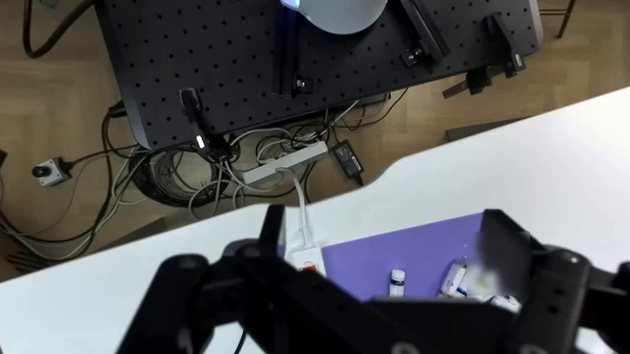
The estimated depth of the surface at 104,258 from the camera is 24 inches.
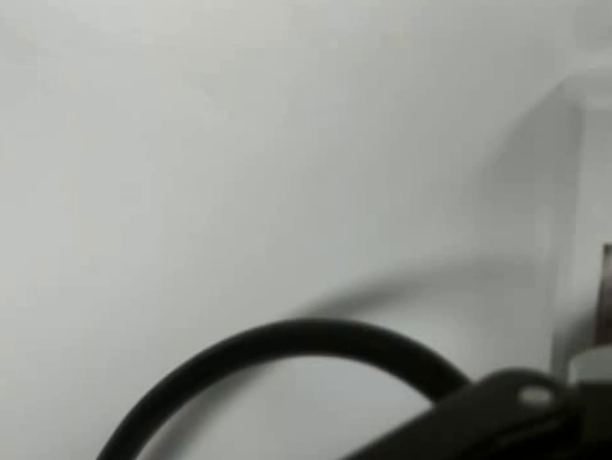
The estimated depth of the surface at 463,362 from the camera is 8 inches.
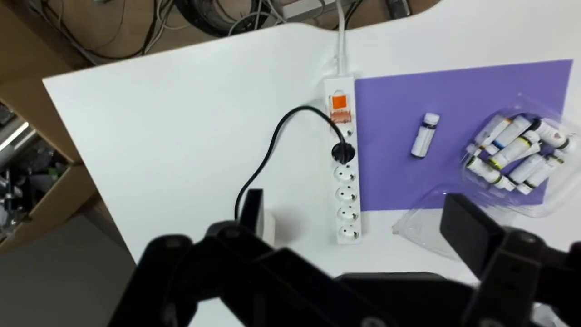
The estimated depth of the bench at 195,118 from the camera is 24 inches.
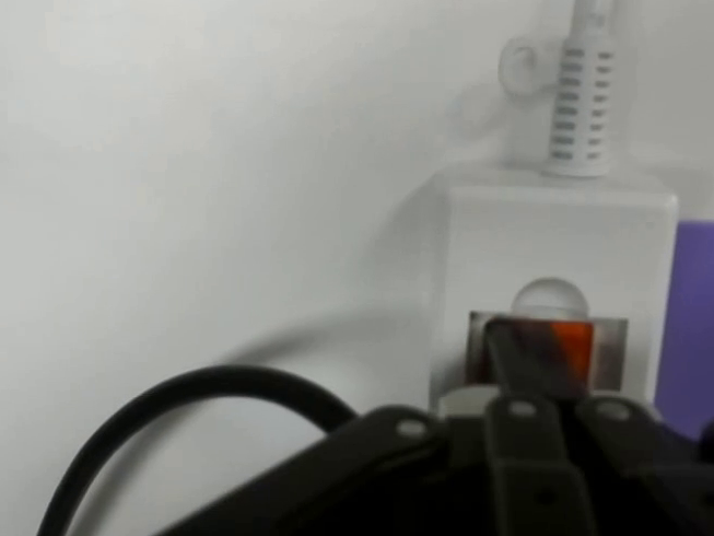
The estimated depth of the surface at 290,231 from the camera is 8 inches.
